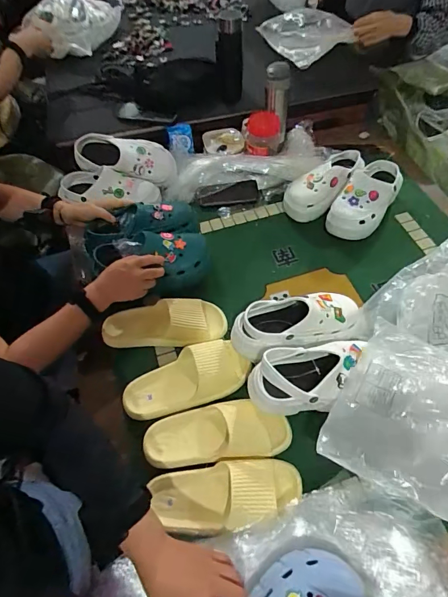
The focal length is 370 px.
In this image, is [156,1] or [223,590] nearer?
[223,590]

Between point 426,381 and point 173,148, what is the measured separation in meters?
0.797

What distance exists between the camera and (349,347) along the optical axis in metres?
0.660

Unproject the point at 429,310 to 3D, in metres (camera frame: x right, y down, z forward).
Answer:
(0.399, 0.023, 0.727)

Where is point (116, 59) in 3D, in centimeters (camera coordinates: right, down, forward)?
(-32.8, -72.7, 113.7)

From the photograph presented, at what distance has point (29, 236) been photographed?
3.390 ft

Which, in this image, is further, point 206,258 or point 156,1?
point 156,1

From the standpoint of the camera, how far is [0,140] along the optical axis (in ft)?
3.603

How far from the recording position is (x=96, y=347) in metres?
0.751

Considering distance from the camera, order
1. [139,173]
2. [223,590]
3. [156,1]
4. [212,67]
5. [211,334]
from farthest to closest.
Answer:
[156,1]
[212,67]
[139,173]
[211,334]
[223,590]

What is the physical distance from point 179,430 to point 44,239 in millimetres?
691

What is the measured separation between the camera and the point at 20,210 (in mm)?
857

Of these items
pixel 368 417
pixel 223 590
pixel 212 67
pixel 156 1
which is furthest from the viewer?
pixel 156 1

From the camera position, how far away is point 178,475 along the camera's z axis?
0.610 metres

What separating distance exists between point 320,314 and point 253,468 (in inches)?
11.23

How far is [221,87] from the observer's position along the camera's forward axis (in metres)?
1.028

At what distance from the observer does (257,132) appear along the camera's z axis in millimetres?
989

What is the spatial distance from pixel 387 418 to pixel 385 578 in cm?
21.2

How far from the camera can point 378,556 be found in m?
0.525

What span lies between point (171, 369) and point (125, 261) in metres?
0.225

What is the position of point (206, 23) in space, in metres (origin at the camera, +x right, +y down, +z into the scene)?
(-0.055, -0.878, 1.195)

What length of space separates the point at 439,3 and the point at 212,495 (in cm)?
130.7

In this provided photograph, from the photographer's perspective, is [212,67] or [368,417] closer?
[368,417]
